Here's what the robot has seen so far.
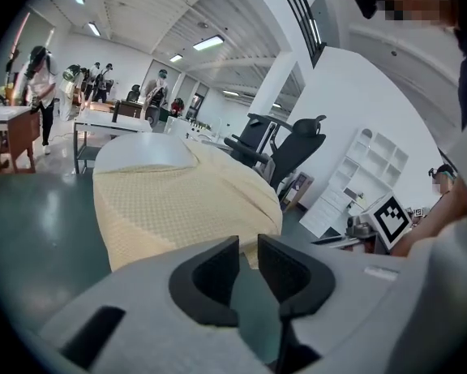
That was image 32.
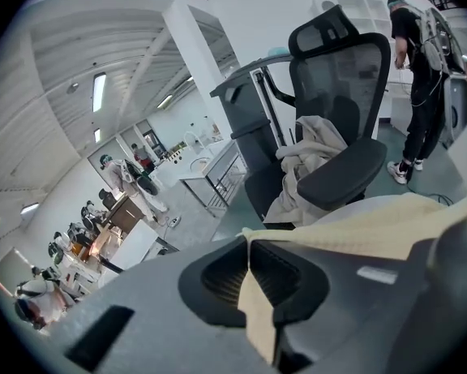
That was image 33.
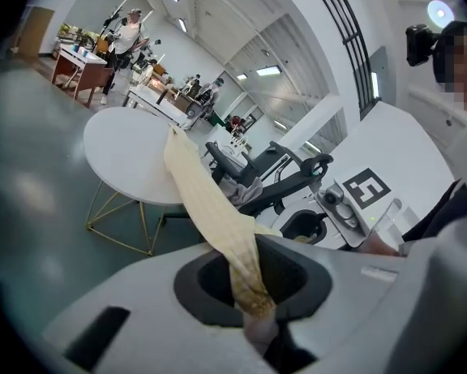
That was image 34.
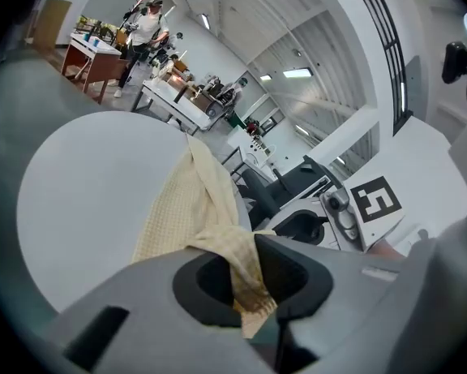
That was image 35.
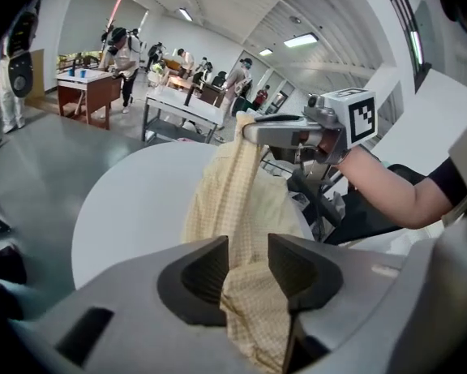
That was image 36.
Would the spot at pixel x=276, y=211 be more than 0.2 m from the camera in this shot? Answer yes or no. yes
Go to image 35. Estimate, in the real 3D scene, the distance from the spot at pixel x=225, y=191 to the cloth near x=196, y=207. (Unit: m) about 0.127 m
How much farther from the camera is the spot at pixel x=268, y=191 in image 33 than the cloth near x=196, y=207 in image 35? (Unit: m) 0.368 m
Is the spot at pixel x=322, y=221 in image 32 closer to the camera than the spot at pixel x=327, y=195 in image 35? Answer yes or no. no
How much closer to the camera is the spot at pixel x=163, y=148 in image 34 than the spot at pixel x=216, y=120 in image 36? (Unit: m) 0.652 m
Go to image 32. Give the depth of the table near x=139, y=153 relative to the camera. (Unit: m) about 0.244 m
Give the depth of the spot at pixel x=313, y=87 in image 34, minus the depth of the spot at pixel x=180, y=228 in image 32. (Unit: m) 1.642 m
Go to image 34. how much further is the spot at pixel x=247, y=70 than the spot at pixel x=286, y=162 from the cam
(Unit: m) about 2.348 m
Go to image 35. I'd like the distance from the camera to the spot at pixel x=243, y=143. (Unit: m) about 3.812 m
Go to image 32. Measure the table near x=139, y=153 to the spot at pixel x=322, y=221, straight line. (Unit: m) about 2.031 m
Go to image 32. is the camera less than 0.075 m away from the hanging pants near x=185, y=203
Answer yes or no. no
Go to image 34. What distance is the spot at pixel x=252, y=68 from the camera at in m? about 2.991 m
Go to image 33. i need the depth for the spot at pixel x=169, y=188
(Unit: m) about 3.272 m
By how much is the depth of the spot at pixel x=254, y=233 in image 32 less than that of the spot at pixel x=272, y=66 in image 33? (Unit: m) 0.297 m
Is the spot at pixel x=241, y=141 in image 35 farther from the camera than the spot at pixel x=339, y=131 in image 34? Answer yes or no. yes
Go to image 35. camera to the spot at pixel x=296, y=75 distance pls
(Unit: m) about 1.878 m
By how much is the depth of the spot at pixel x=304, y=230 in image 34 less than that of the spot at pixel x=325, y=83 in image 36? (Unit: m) 2.298 m
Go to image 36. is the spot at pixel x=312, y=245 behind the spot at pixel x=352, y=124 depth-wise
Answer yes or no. no
